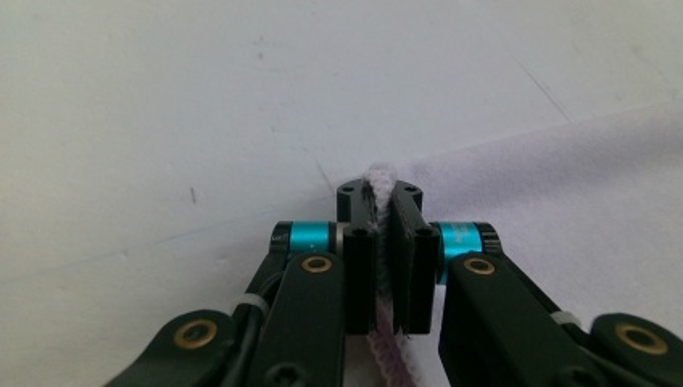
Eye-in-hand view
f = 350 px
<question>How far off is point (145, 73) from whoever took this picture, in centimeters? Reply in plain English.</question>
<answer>Looks like 12.6 centimeters.</answer>
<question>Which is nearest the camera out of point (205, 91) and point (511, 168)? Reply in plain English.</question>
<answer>point (205, 91)</answer>
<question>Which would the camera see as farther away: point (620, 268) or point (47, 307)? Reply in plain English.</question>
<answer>Point (620, 268).</answer>
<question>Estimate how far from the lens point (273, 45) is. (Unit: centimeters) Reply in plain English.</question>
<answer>It's about 15.3 centimeters away.</answer>
